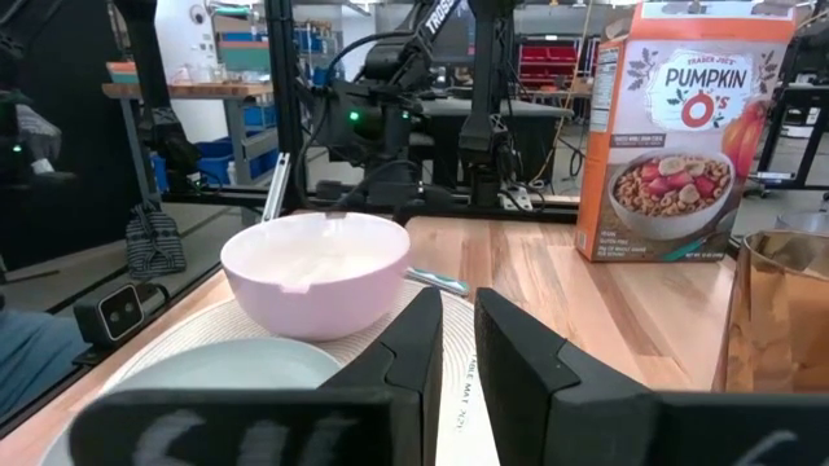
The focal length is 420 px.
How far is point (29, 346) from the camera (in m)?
0.651
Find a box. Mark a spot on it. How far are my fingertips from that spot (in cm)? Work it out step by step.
Where the fingertips would meet: at (460, 308), depth ≈ 10.9 cm
Box: at (687, 70), depth ≈ 51.3 cm
Forward = object depth − fingertip depth = 51.3 − 10.9 = 40.4 cm
Right of the fingertips ≈ 32.0 cm
Down from the fingertips ≈ -22.5 cm
Straight-line distance = √(forward² + right² + down²) = √(40.4² + 32.0² + (-22.5)²) = 56.2 cm
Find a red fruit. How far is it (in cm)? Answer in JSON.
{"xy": [704, 183], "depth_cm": 57.1}
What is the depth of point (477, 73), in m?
0.690
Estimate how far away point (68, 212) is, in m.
2.693
